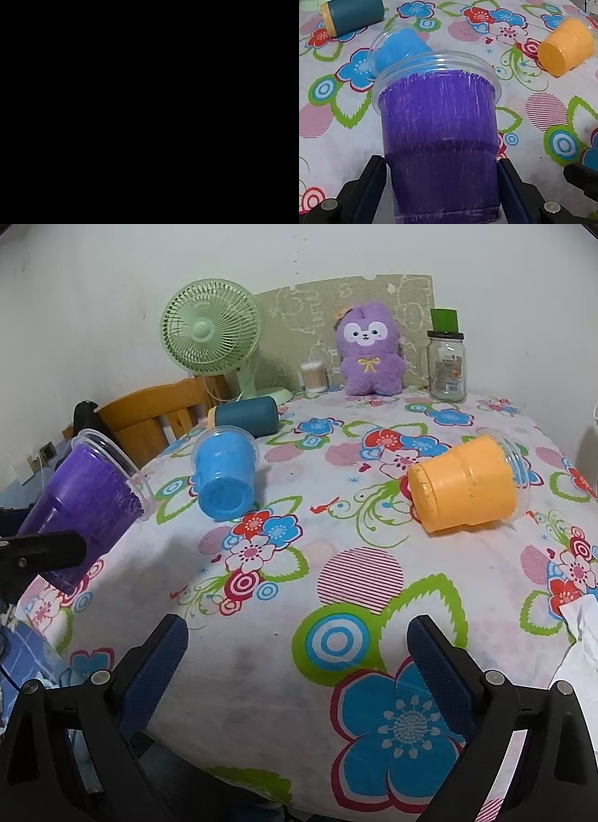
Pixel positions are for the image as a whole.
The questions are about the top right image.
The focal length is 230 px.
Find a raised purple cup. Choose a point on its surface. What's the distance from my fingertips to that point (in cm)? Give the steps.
Where the fingertips would meet: pixel (437, 160), depth ≈ 13.1 cm
Raised purple cup: pixel (439, 149), depth ≈ 9.6 cm
Ahead = object depth - fingertip depth = 9.6 - 13.1 = -3.5 cm
Right of the fingertips ≈ 0.1 cm
Down from the fingertips ≈ -1.4 cm
Total distance = √(ahead² + right² + down²) = √((-3.5)² + 0.1² + (-1.4)²) = 3.8 cm
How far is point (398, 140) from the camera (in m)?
0.104
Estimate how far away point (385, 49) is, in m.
0.245
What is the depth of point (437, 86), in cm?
10.5
